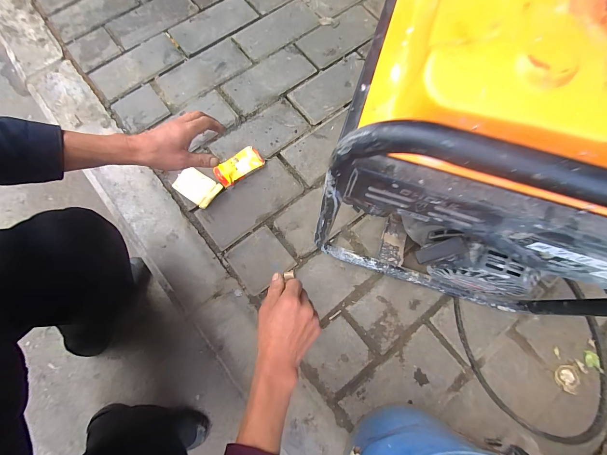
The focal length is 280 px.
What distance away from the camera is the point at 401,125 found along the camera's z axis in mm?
190

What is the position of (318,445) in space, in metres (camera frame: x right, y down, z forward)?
(0.029, 0.414, 0.534)

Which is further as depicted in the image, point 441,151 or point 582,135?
point 582,135

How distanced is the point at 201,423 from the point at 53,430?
0.372 metres

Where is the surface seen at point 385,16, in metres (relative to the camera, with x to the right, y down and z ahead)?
(0.093, -0.240, 0.318)

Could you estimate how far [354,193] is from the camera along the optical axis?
30.1 cm

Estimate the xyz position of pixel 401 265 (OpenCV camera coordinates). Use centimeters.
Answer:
(20.8, 8.1, 59.8)

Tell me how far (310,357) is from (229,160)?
0.475m

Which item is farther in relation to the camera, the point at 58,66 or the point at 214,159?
the point at 58,66

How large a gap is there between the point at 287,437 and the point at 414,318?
34.3cm

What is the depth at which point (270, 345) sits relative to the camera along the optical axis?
37.1cm

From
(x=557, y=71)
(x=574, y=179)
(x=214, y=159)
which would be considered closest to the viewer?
(x=574, y=179)

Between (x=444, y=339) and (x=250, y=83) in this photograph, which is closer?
(x=444, y=339)

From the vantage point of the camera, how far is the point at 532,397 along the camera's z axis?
553 mm

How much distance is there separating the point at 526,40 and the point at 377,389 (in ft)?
1.890

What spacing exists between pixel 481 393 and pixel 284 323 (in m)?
0.459

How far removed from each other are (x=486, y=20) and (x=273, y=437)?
46.7 centimetres

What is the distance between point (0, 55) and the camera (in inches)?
42.18

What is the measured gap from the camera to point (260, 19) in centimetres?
84.2

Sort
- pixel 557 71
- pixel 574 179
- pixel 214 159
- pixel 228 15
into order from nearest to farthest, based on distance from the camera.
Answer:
1. pixel 574 179
2. pixel 557 71
3. pixel 214 159
4. pixel 228 15

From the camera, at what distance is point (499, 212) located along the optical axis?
25.3 centimetres

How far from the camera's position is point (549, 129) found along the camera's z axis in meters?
0.218

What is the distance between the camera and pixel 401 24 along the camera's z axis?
0.310 meters
